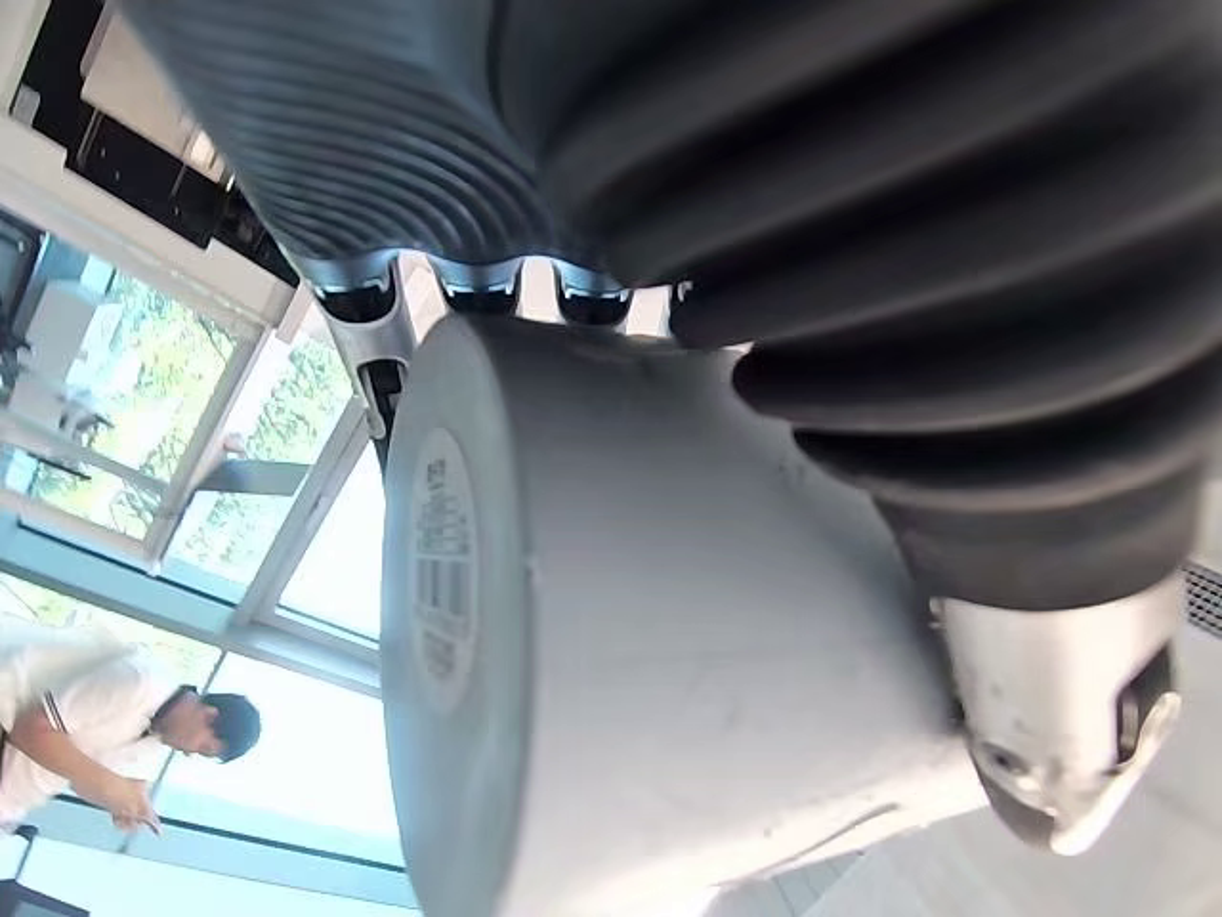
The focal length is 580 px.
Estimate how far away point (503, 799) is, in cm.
6.6
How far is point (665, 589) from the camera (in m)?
0.070
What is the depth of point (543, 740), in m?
0.063
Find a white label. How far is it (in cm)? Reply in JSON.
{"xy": [443, 558], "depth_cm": 8.7}
